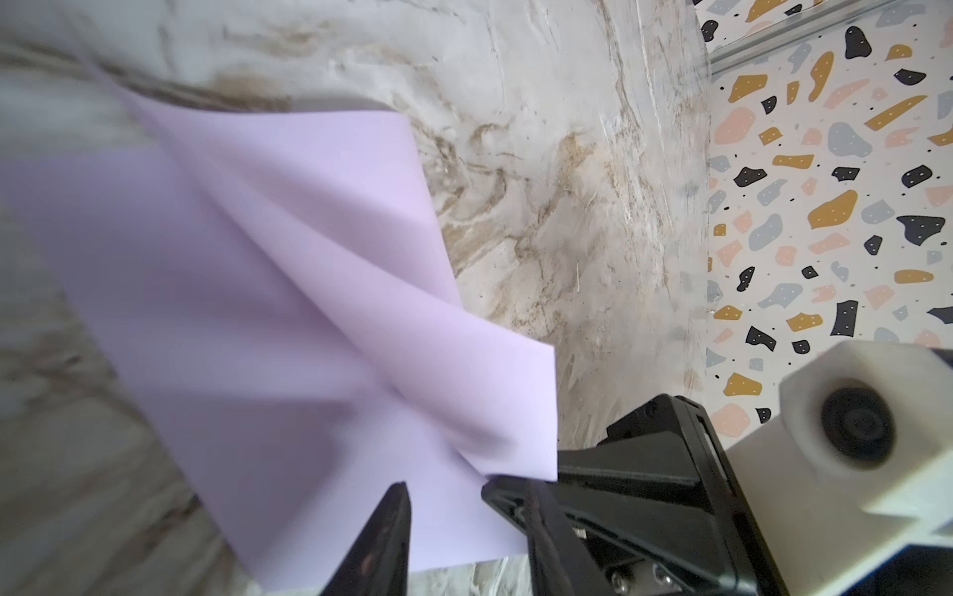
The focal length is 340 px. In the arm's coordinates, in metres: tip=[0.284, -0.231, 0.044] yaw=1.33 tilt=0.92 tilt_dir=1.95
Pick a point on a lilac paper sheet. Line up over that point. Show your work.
Lilac paper sheet: at (242, 249)
Going straight down, the gripper lands at: (393, 469)
Offset right in the image ≈ -0.045 m
Offset up in the image ≈ 0.067 m
Image right, in the arm's axes = (cos(yaw), sin(yaw)) = (cos(1.33), sin(1.33)) = (0.238, 0.971)
Image up, in the arm's axes = (-sin(yaw), cos(yaw)) = (-0.971, 0.238)
Move = offset right × image right + offset up × image up = -0.045 × (0.238, 0.971) + 0.067 × (-0.971, 0.238) = (-0.076, -0.028) m
New position = tip + move = (0.284, -0.231) + (-0.076, -0.028) = (0.208, -0.259) m
Length of the move = √((-0.076)² + (-0.028)²) = 0.081 m
Lined up before moving (within 0.02 m)? 0.081 ≥ 0.02, so no
